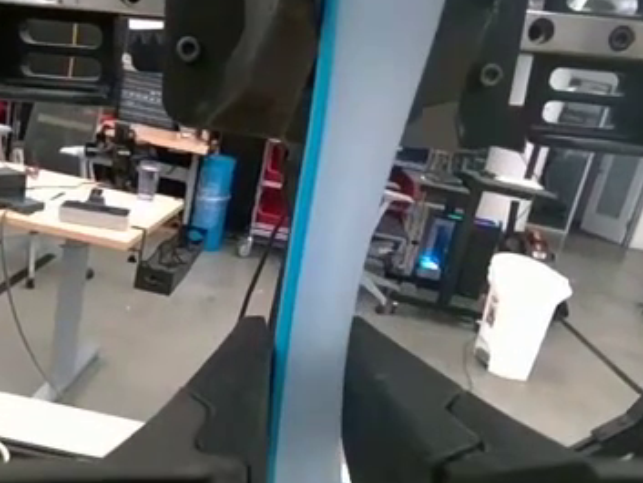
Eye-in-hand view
Which is closer: point (x=50, y=243), point (x=137, y=345)?
Point (x=137, y=345) sits closer.
Length of the straight line joining point (x=39, y=175) and point (x=108, y=365)?
Straight line: 2.8 feet.
Camera-to-point (x=39, y=175) range?
Somewhere near 7.0 feet.
how far away is point (x=108, y=365) from the camera in this shot
Maybe 7.9 feet.
dist point (x=137, y=345) to point (x=135, y=190)?
Straight line: 2.7 feet.
Pick the farther one: point (x=425, y=287) or point (x=350, y=163).
Looks like point (x=425, y=287).
